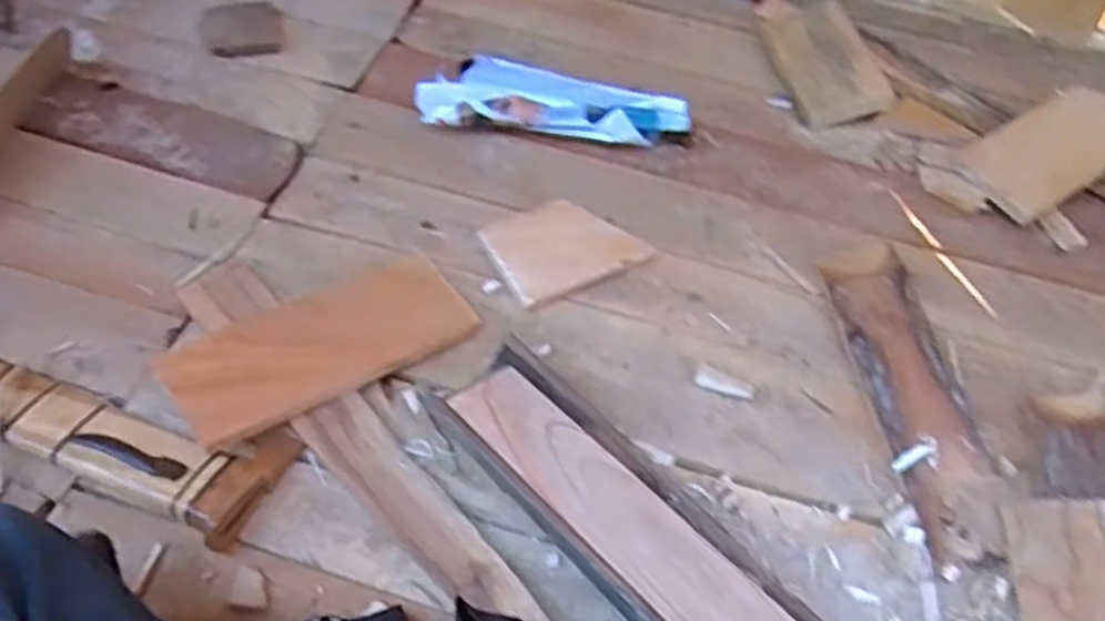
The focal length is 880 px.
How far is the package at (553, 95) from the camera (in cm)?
90.0
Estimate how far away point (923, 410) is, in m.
0.73
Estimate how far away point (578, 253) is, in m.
0.79
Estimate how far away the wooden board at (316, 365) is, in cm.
70.7
